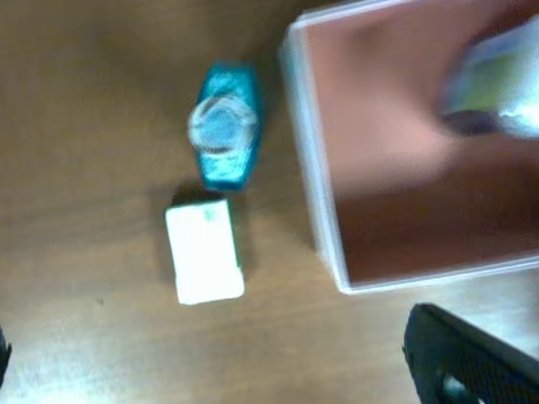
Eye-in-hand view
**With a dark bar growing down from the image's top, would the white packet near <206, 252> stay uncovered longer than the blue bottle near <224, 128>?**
Yes

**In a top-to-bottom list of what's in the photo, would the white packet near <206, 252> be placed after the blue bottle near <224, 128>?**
Yes

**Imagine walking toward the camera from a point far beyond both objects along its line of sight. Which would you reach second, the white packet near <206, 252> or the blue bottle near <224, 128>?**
The blue bottle

